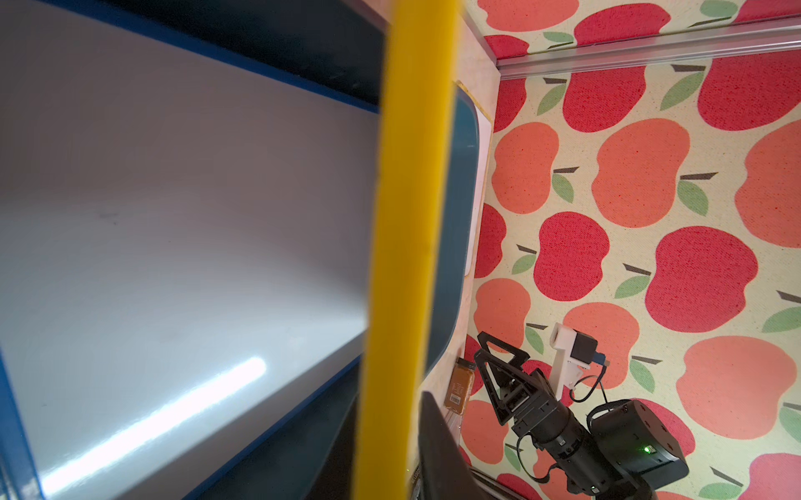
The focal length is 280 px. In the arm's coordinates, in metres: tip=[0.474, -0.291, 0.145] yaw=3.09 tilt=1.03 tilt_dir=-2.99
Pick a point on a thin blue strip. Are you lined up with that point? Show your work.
Thin blue strip: pixel (173, 38)
Where the gripper would land if lowered vertically: (232, 319)
Offset right in the picture ≈ -0.005 m
Offset up in the picture ≈ 0.115 m
Picture right, in the arm's axes = (cos(yaw), sin(yaw)) = (cos(3.09), sin(3.09)) = (-0.999, 0.052)
Picture up, in the arm's axes = (-sin(yaw), cos(yaw)) = (-0.052, -0.999)
Move = offset right · picture right + offset up · picture up = -0.005 · (-0.999, 0.052) + 0.115 · (-0.052, -0.999) = (-0.001, -0.115) m
New position = tip + move = (0.474, -0.291) + (-0.001, -0.115) = (0.473, -0.406) m
Length of the move = √((-0.001)² + (-0.115)²) = 0.115 m
Lined up (within 0.02 m)? 0.115 ≥ 0.02, so no
